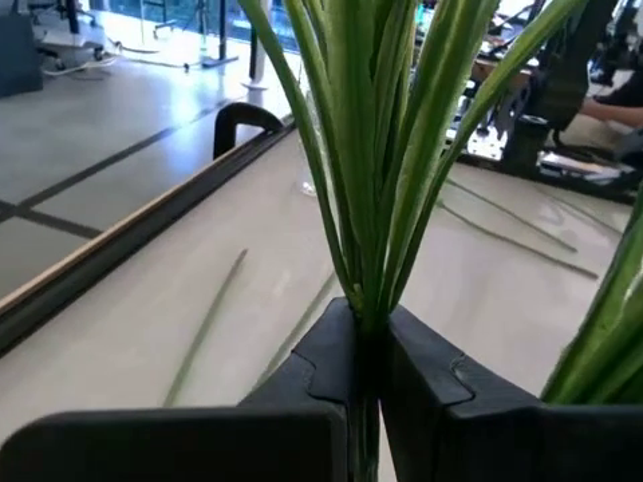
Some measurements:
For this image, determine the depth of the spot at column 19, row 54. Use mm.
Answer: Approximately 2844 millimeters.
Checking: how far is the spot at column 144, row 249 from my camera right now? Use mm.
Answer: Approximately 419 millimeters.
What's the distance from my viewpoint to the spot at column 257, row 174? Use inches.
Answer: Approximately 23.9 inches.
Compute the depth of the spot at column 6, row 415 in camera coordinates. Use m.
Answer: Approximately 0.257 meters.
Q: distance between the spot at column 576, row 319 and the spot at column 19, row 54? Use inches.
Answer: Approximately 139.6 inches.
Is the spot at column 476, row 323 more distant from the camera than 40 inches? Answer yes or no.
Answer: No.
